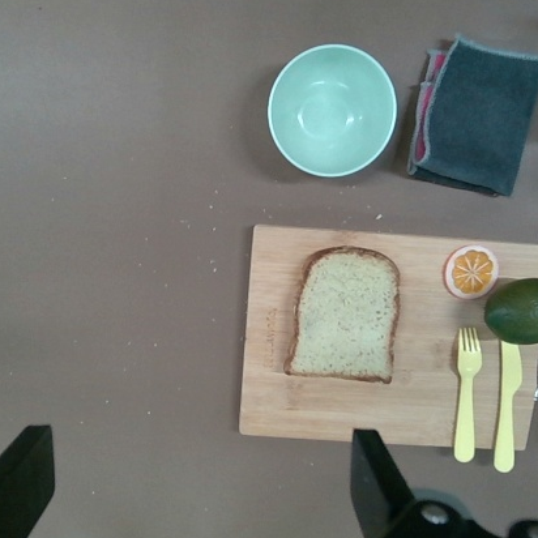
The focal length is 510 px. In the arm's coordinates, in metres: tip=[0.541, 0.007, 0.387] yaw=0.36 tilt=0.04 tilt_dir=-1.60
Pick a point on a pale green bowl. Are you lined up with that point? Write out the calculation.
Pale green bowl: pixel (332, 111)
Spot straight below the gripper: (232, 257)
Gap right in the picture ≈ 0.104 m
Gap up in the picture ≈ 0.150 m
Picture right, in the arm's axes = (cos(yaw), sin(yaw)) = (cos(0.36), sin(0.36)) = (0.936, 0.352)
Picture up, in the arm's axes = (-sin(yaw), cos(yaw)) = (-0.352, 0.936)
Move = gap right × picture right + gap up × picture up = 0.104 × (0.936, 0.352) + 0.150 × (-0.352, 0.936) = (0.045, 0.177) m
New position = tip + move = (0.541, 0.007) + (0.045, 0.177) = (0.586, 0.184) m
Distance to move = √(0.045² + 0.177²) = 0.183 m
Lined up (within 0.02 m)? 0.183 ≥ 0.02, so no
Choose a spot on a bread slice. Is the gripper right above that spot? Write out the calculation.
Bread slice: pixel (349, 290)
Spot straight below the gripper: (232, 257)
Gap right in the picture ≈ 0.121 m
Gap up in the picture ≈ -0.032 m
Picture right, in the arm's axes = (cos(yaw), sin(yaw)) = (cos(0.36), sin(0.36)) = (0.936, 0.352)
Picture up, in the arm's axes = (-sin(yaw), cos(yaw)) = (-0.352, 0.936)
Move = gap right × picture right + gap up × picture up = 0.121 × (0.936, 0.352) + (-0.032) × (-0.352, 0.936) = (0.125, 0.013) m
New position = tip + move = (0.541, 0.007) + (0.125, 0.013) = (0.666, 0.020) m
Distance to move = √(0.125² + 0.013²) = 0.126 m
Lined up (within 0.02 m)? 0.126 ≥ 0.02, so no
